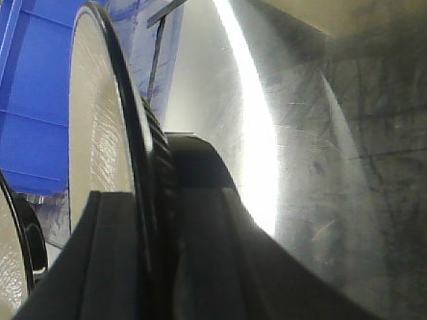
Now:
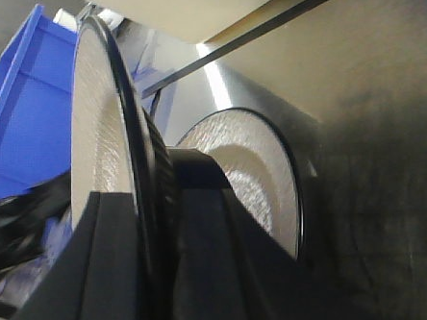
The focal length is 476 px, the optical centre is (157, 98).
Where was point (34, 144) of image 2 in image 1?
[45, 83]
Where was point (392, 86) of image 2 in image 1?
out of view
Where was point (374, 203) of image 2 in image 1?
[384, 103]
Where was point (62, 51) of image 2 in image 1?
out of view
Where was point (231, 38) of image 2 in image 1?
out of view
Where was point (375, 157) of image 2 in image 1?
[384, 57]
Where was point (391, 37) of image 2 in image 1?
out of view
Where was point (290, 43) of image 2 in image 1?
out of view
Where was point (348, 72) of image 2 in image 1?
out of view
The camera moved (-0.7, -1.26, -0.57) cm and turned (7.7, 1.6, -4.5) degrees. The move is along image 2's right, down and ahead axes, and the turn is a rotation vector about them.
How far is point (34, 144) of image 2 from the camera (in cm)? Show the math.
Match in image 1: (45, 83)
Lens distortion: small
With the camera's turn undone = (45, 83) rotated by (-7.7, -1.6, 4.5) degrees = (29, 138)
Disparity in y = 138 - 144 = -6 px, too small to triangulate
Estimated depth ≈ 86.7 cm
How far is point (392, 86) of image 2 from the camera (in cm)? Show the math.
Match in image 1: out of view, so can't triangulate
Estimated depth ≈ 32.9 cm
